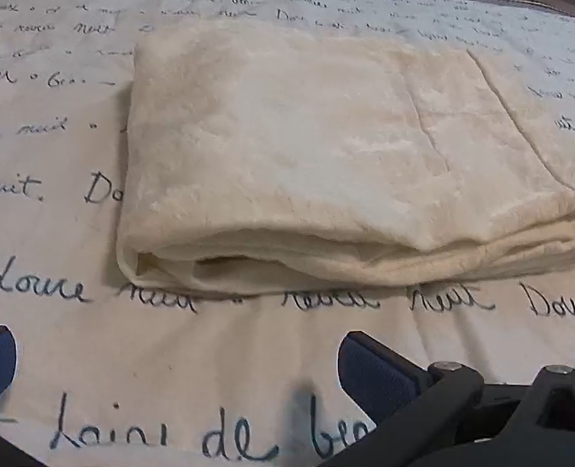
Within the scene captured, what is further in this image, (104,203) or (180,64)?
(180,64)

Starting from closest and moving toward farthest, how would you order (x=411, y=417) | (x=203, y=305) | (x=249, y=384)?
(x=411, y=417) < (x=249, y=384) < (x=203, y=305)

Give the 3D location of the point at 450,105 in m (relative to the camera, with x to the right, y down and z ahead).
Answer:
(0.106, -0.079, 0.311)

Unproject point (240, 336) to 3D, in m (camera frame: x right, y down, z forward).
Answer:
(-0.017, 0.038, 0.188)

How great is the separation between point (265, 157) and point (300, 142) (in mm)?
28

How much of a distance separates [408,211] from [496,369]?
75mm

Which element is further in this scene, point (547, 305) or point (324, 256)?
point (547, 305)

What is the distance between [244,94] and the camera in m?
0.24

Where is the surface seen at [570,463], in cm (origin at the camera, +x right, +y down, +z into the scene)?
(4.4, 3.4, 6.4)

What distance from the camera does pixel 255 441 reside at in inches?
6.12

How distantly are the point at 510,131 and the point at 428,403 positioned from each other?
0.25m

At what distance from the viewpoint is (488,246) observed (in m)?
0.22

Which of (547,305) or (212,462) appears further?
(547,305)

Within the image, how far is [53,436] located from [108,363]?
34mm

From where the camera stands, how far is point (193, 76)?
0.26 meters

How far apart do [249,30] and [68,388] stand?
0.808ft

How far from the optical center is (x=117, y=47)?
396mm

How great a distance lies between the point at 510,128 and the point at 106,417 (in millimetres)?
272

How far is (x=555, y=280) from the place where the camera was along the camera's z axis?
0.789ft

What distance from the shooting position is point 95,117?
295 mm

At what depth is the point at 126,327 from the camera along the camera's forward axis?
7.13 inches

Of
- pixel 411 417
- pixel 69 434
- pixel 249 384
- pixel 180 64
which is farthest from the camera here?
pixel 180 64

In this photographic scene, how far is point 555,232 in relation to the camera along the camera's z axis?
23.7 centimetres
